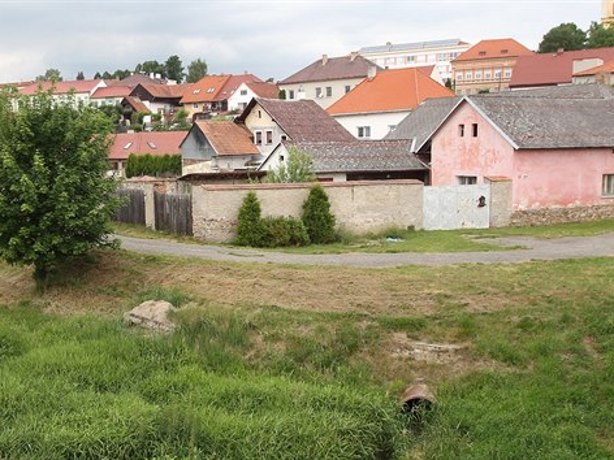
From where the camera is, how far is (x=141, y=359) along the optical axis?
12434mm

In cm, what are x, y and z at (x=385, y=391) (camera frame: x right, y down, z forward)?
(131, 270, 1173)

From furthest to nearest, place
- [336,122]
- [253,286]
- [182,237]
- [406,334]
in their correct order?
[336,122], [182,237], [253,286], [406,334]

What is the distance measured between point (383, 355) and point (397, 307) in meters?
1.66

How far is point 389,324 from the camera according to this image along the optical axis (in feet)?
44.3

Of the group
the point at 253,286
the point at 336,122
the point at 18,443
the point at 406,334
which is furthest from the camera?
the point at 336,122

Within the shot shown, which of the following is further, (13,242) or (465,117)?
(465,117)

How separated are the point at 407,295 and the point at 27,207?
936 cm

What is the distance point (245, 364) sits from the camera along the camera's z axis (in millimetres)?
12806

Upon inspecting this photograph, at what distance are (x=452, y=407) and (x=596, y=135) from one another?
21.2 meters

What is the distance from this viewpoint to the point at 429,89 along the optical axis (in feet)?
177

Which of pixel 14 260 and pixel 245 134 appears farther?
pixel 245 134

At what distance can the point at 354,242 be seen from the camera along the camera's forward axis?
79.8ft

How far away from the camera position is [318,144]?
107 feet

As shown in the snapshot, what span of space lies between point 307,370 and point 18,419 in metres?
4.92

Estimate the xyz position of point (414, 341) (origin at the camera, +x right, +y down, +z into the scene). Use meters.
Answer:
(1.99, 2.06, 13.09)

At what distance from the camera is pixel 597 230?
84.1 feet

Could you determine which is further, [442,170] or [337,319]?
[442,170]

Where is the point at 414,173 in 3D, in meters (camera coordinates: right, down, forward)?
(5.03, -2.66, 33.16)

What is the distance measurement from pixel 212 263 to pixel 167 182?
501 inches

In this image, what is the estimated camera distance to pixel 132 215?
29.6 m

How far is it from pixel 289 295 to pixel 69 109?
8.37 metres

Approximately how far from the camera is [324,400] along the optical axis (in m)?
10.9
